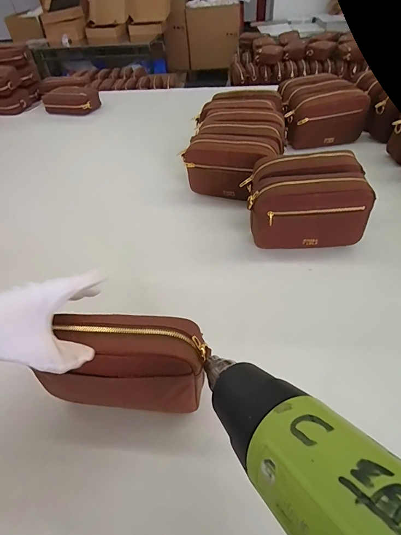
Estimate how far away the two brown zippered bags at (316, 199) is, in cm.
57.8
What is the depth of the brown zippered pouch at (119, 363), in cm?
35.9
